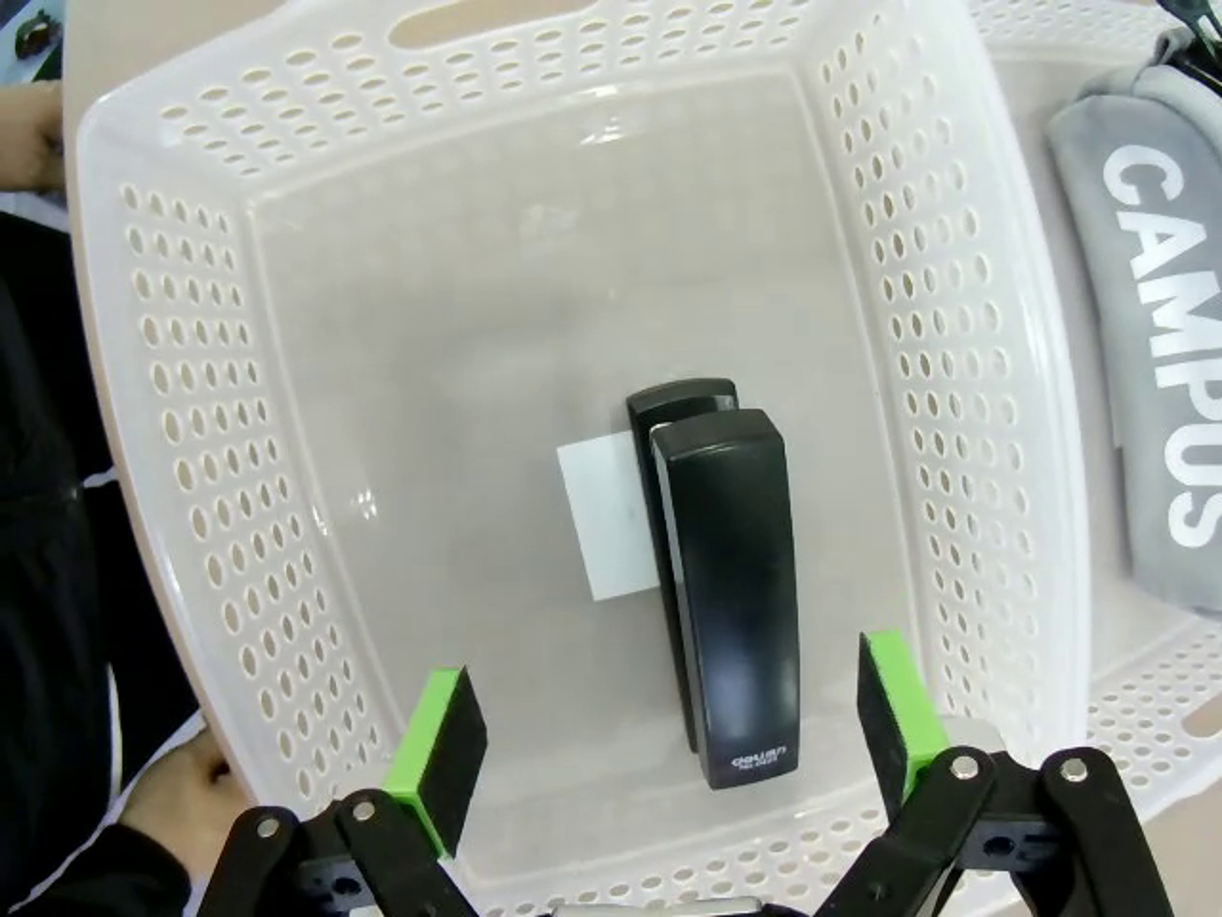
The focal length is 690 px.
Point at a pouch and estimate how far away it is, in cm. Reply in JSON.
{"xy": [1159, 354], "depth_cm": 19.4}
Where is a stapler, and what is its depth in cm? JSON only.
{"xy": [720, 614], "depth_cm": 16.3}
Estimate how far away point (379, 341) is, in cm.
19.9
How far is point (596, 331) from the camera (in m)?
0.204
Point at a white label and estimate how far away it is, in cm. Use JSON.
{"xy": [606, 516], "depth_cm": 21.2}
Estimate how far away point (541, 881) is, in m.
0.225
